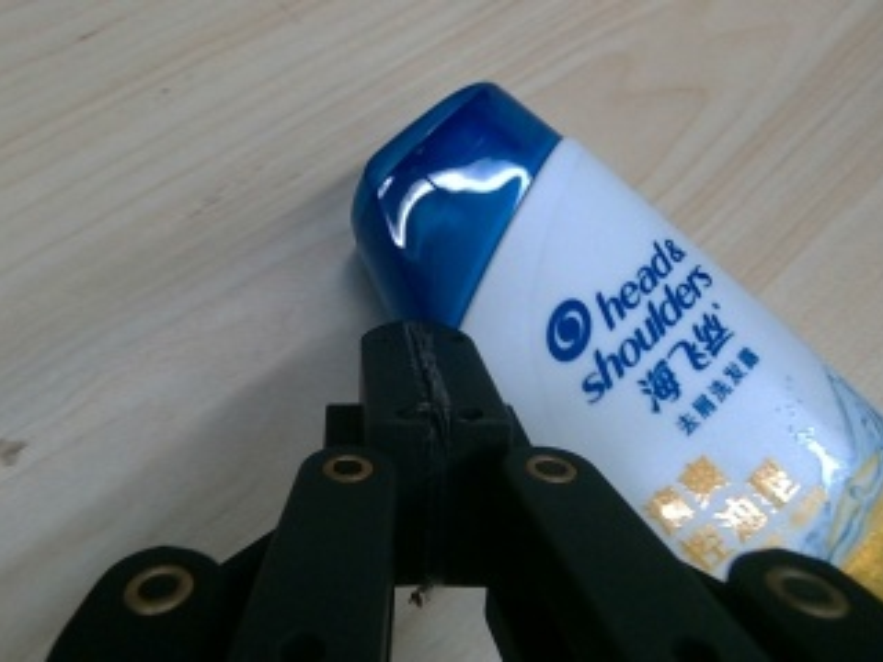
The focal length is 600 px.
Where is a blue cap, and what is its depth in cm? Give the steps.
Position in the image: (453, 169)
Opposite edges: (369, 161), (503, 233)
Size in the image = sqrt((503 - 369)^2 + (233 - 161)^2) = 152 px
True size ≈ 3.1 cm
Distance = focal length * true size / size in the image = 600 * 3.1 / 152 = 12.2 cm
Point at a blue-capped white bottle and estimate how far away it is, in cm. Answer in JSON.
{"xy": [658, 379], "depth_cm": 11.3}
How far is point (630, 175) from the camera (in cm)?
15.3
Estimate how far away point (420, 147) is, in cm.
12.1
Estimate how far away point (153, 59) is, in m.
0.152
